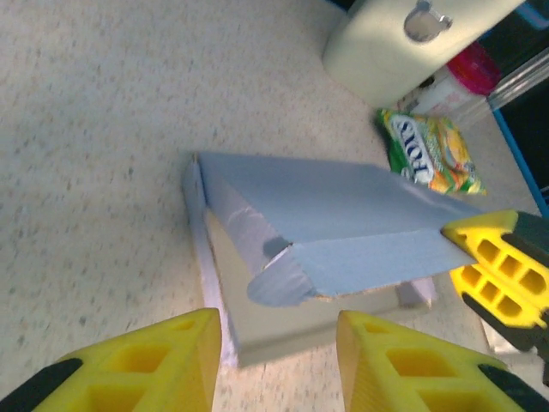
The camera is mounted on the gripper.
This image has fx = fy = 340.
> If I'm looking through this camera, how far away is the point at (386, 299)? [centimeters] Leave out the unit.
31.7
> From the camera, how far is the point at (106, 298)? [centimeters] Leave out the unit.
19.9
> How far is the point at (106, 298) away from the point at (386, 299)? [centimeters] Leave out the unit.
24.1
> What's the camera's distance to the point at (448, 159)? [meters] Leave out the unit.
0.436
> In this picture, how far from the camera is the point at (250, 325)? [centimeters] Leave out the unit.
23.7
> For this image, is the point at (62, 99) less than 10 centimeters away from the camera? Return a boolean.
False
